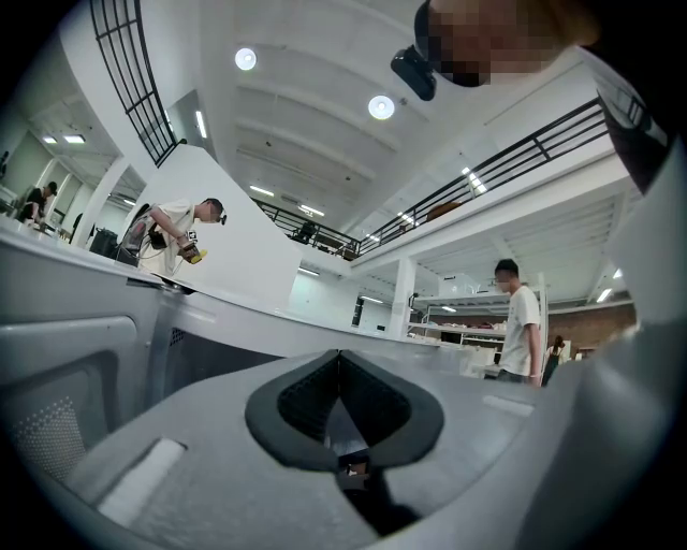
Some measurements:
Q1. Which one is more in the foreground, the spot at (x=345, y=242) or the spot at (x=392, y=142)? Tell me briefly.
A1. It's the spot at (x=392, y=142).

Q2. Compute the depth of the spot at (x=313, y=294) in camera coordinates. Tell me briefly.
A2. That's 5.33 m.

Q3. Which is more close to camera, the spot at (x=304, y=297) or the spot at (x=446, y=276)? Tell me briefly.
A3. Closer: the spot at (x=446, y=276)

